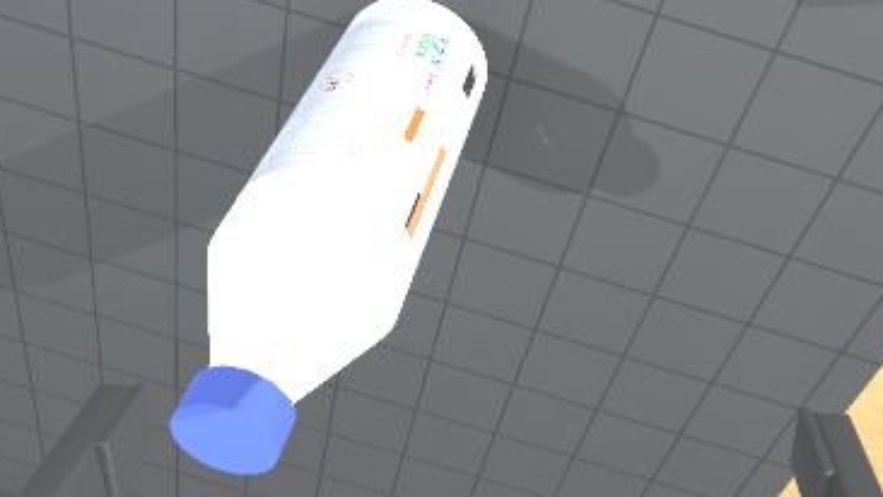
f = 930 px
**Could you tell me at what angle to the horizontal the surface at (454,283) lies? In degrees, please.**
0

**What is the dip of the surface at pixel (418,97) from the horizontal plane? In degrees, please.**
90

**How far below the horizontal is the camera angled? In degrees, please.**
45

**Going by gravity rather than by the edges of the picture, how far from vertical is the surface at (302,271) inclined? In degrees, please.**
25

